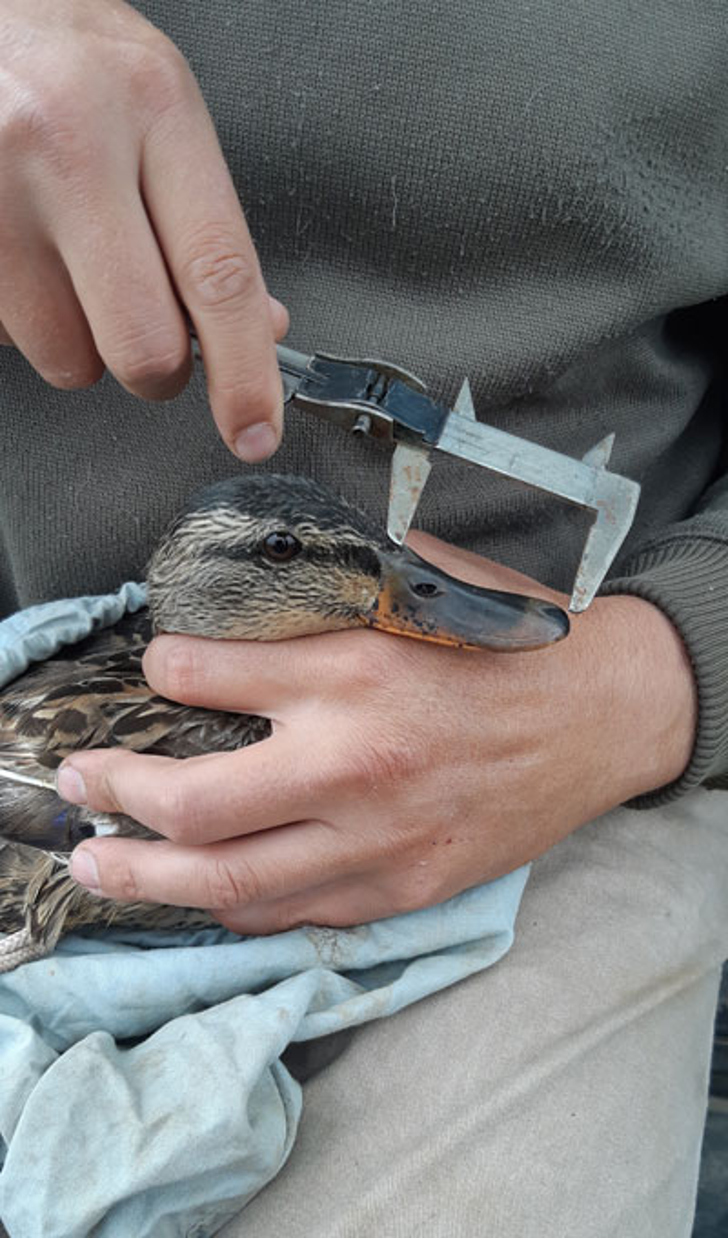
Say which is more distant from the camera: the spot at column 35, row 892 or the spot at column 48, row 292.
The spot at column 35, row 892, I'd say.
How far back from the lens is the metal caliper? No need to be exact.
Roughly 0.35 meters from the viewpoint.
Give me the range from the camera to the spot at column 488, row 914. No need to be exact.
Roughly 0.42 meters from the viewpoint.
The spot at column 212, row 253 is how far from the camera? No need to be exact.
Its depth is about 0.31 meters.
